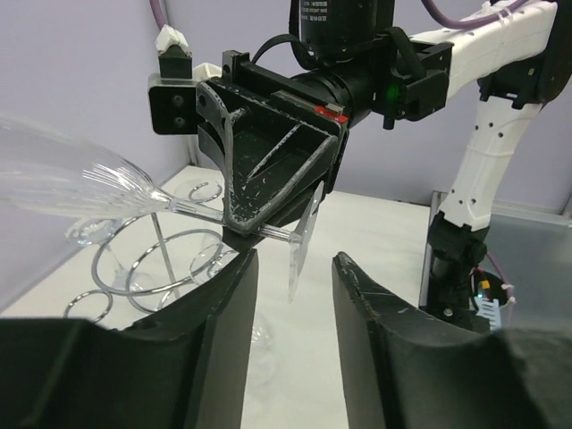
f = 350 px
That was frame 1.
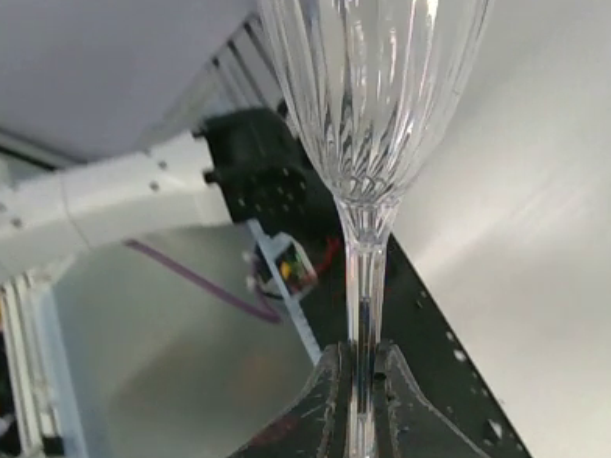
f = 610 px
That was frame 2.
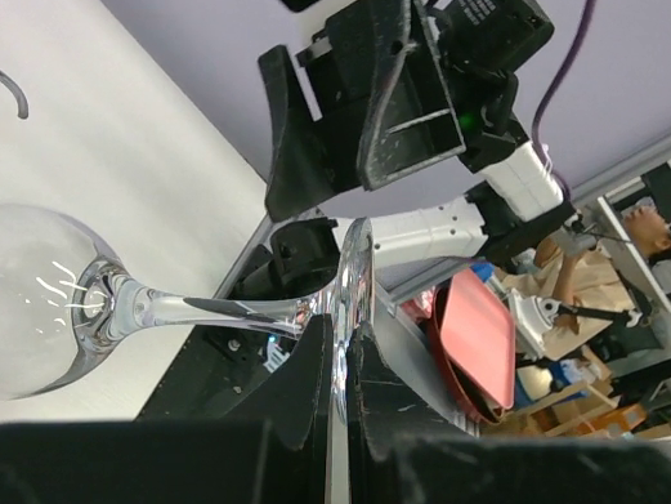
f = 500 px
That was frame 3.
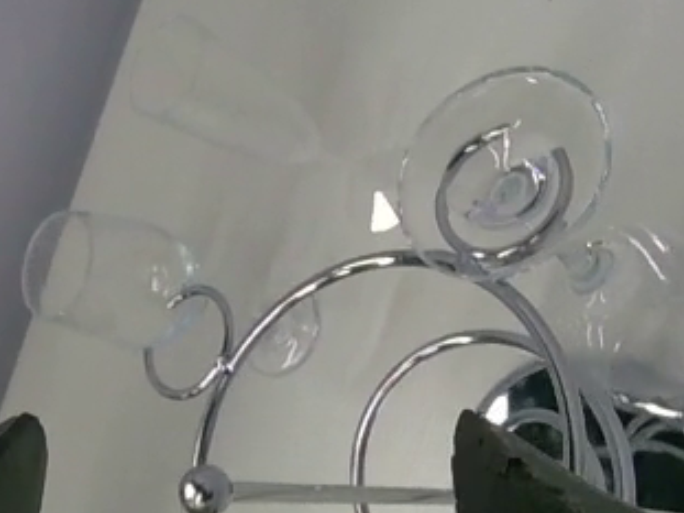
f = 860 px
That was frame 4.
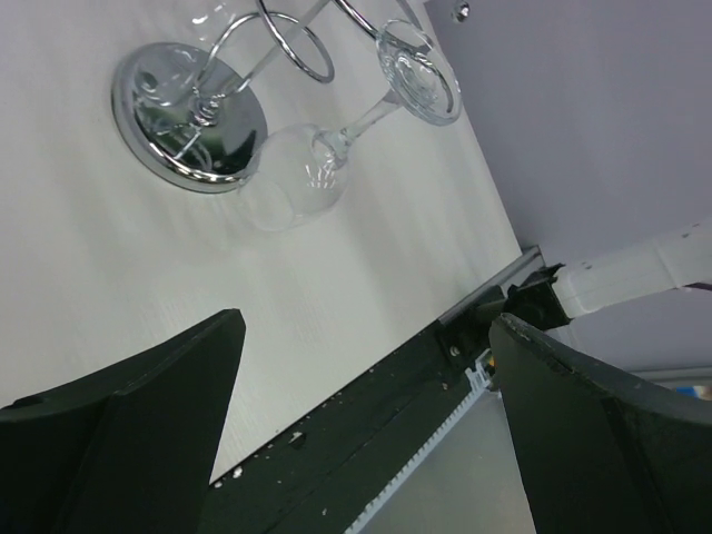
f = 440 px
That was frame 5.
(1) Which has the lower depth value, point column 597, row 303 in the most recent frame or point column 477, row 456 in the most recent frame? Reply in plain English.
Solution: Looks like point column 597, row 303 in the most recent frame.
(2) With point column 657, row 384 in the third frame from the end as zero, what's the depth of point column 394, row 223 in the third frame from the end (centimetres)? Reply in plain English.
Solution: That's about -328.9 cm.
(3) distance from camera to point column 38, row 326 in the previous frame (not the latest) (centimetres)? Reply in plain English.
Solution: 78.4 cm from the camera.
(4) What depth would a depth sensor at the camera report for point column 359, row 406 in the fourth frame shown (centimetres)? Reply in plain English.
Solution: 55.7 cm or so.
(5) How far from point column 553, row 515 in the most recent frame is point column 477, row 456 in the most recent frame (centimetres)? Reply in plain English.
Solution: 53.7 cm
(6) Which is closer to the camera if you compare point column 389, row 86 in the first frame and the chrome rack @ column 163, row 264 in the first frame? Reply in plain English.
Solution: I'd say point column 389, row 86 in the first frame.
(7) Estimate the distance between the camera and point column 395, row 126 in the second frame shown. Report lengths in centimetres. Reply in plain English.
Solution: 11.0 cm from the camera.
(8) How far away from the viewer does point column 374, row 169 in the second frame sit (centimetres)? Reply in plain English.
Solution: Approximately 11.4 cm.
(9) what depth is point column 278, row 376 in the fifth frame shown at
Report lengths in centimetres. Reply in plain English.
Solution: Estimated at 41.7 cm.
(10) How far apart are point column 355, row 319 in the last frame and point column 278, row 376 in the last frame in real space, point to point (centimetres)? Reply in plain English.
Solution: Looks like 12.0 cm.
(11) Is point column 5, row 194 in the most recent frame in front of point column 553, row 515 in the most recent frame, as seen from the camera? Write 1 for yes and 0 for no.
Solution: 0
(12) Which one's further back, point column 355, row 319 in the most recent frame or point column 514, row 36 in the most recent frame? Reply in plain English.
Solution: Point column 514, row 36 in the most recent frame is further away.
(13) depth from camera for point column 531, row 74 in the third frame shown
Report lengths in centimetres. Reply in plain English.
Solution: About 71.7 cm from the camera.
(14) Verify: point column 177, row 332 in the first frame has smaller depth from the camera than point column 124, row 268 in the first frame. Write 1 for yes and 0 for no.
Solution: 1
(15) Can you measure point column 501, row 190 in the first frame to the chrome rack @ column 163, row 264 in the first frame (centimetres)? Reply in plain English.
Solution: Best guess: 79.2 cm.
